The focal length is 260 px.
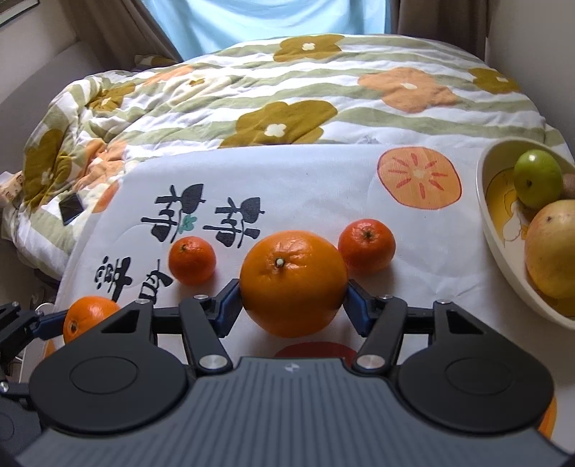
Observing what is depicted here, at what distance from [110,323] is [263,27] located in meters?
1.541

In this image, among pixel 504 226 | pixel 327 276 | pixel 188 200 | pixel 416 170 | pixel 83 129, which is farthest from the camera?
pixel 83 129

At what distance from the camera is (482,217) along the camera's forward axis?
0.519 feet

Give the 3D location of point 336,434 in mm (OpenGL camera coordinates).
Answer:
(8, -38, -36)

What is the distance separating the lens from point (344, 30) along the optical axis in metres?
1.168

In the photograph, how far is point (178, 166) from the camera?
0.287 metres

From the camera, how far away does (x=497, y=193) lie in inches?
7.58

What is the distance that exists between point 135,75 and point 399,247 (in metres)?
1.373

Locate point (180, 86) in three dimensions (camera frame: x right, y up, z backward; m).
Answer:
(-0.404, 0.495, -0.843)

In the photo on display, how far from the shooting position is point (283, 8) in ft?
3.542

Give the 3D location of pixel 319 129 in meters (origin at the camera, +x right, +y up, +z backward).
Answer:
(0.064, 0.201, -0.564)

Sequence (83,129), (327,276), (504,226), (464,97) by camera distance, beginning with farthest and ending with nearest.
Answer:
(83,129), (464,97), (504,226), (327,276)

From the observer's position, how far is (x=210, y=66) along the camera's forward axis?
3.016 ft

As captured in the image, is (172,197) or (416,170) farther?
(172,197)

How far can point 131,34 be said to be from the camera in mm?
1069

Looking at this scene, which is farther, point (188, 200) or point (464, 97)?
point (464, 97)

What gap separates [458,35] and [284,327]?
153.9cm

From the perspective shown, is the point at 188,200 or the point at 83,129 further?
the point at 83,129

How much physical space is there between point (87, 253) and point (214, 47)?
147.8 centimetres

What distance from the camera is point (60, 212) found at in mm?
582

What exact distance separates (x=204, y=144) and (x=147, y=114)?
383 mm

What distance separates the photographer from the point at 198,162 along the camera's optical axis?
0.286 metres

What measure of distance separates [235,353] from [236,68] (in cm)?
100.2
